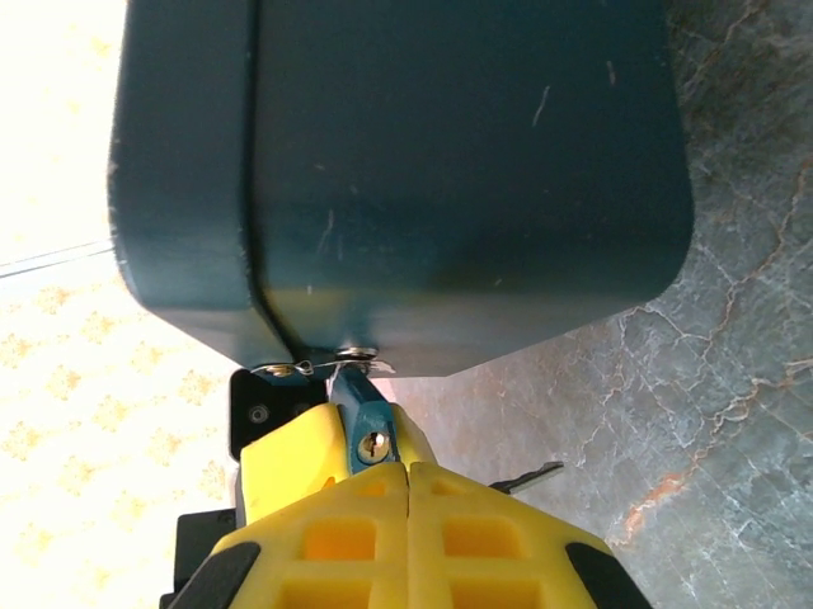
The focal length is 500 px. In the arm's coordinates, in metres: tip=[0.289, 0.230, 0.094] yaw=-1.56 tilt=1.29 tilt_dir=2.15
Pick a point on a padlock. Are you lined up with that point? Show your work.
Padlock: pixel (365, 419)
Going straight down, the gripper lands at: (757, 361)
Offset right in the image ≈ -0.021 m
Offset up in the image ≈ -0.016 m
Image right, in the arm's axes = (cos(yaw), sin(yaw)) = (cos(-1.56), sin(-1.56)) = (0.011, -1.000)
Image up, in the arm's axes = (-sin(yaw), cos(yaw)) = (1.000, 0.011)
Move = offset right × image right + offset up × image up = -0.021 × (0.011, -1.000) + (-0.016) × (1.000, 0.011) = (-0.016, 0.021) m
Goal = tip + move = (0.289, 0.230) + (-0.016, 0.021) = (0.273, 0.251) m
Distance to move = √((-0.016)² + 0.021²) = 0.026 m
Lined up (within 0.02 m)? 0.026 ≥ 0.02, so no
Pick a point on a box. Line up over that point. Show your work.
Box: pixel (445, 165)
Going straight down, the gripper lands at: (757, 361)
Offset right in the image ≈ -0.026 m
Offset up in the image ≈ 0.052 m
Image right, in the arm's axes = (cos(yaw), sin(yaw)) = (cos(-1.56), sin(-1.56)) = (0.011, -1.000)
Image up, in the arm's axes = (-sin(yaw), cos(yaw)) = (1.000, 0.011)
Move = offset right × image right + offset up × image up = -0.026 × (0.011, -1.000) + 0.052 × (1.000, 0.011) = (0.052, 0.027) m
Goal = tip + move = (0.289, 0.230) + (0.052, 0.027) = (0.341, 0.257) m
Distance to move = √(0.052² + 0.027²) = 0.059 m
Already lined up (within 0.02 m)? 0.059 ≥ 0.02, so no
